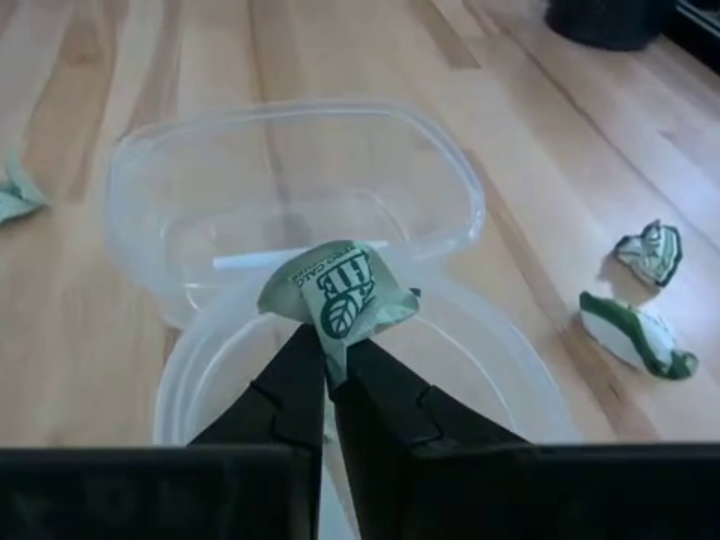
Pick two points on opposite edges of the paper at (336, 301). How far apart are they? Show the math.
Real size ≈ 2.3 cm
Edges: (296, 257), (369, 336)
Apparent size = √((369 - 296)² + (336 - 257)²) = 108 px
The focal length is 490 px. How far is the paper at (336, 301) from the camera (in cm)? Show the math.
Distance from the camera = focal length × real size / apparent size = 490 × 2.3 / 108 = 10.4 cm
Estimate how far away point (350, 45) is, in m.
0.369
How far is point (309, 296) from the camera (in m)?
0.100
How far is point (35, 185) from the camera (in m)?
0.252
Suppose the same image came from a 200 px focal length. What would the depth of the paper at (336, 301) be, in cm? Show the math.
Distance from the camera = focal length × real size / apparent size = 200 × 2.3 / 108 = 4.3 cm
